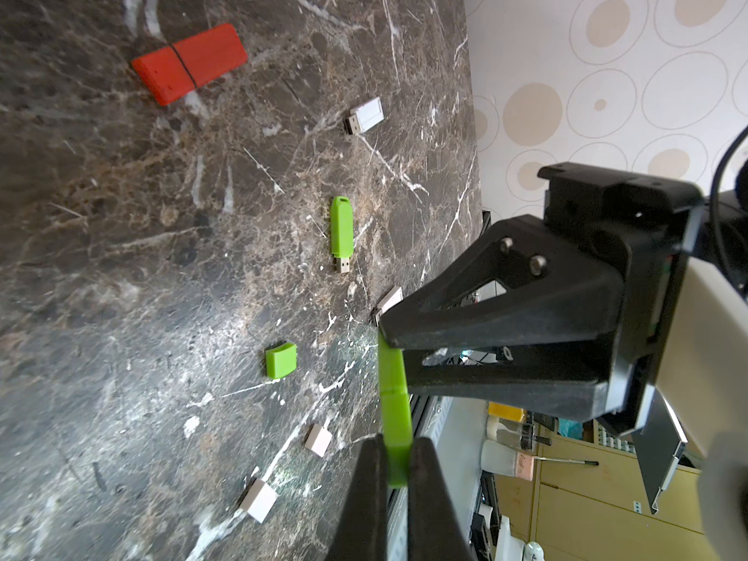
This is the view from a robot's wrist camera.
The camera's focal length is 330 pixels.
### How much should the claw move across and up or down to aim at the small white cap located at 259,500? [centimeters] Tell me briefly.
That's 8.1 cm left and 11.2 cm down.

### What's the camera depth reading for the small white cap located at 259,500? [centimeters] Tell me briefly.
It's about 19.3 cm away.

